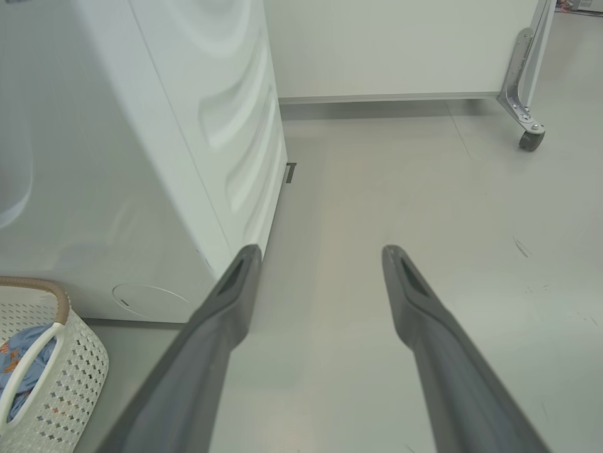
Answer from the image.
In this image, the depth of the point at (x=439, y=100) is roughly 93.2 centimetres.
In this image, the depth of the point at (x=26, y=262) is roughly 36.7 centimetres.
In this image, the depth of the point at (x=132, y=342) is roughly 47.2 centimetres.
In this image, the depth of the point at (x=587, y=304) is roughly 45.2 centimetres.
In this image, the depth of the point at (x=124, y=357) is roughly 45.7 centimetres.
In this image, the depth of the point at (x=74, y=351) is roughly 36.7 centimetres.
